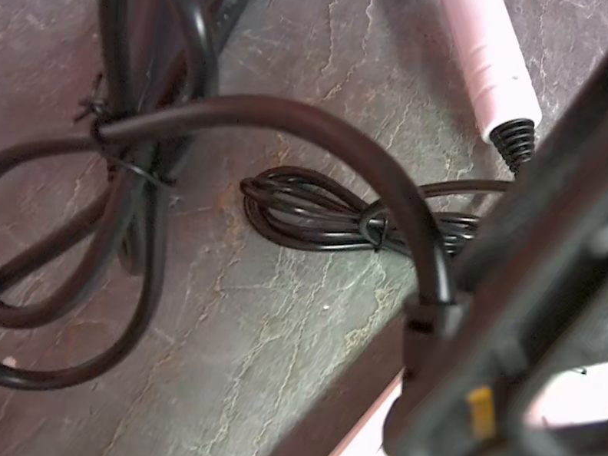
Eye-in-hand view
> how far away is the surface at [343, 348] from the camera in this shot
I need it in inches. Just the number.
9.0
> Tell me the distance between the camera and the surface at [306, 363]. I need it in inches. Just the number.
8.8
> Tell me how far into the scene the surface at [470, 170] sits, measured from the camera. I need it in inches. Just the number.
10.9
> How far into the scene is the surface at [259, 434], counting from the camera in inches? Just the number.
8.3
